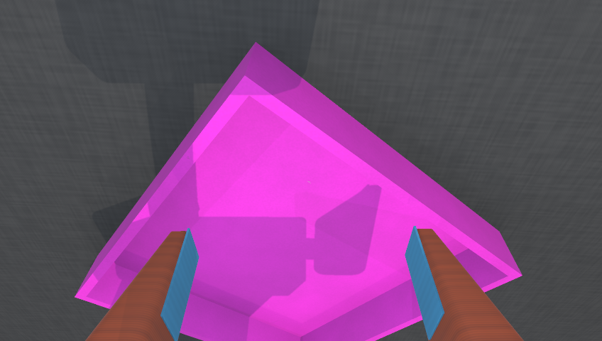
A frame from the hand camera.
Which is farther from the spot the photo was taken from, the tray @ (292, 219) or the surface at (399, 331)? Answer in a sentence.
The surface at (399, 331), it's more distant.
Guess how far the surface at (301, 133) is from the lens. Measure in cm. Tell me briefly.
Close to 11.9cm.
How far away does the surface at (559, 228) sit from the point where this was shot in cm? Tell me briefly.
15.2cm from the camera.
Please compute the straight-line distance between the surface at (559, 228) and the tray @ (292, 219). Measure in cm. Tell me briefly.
Roughly 11.6cm in a straight line.
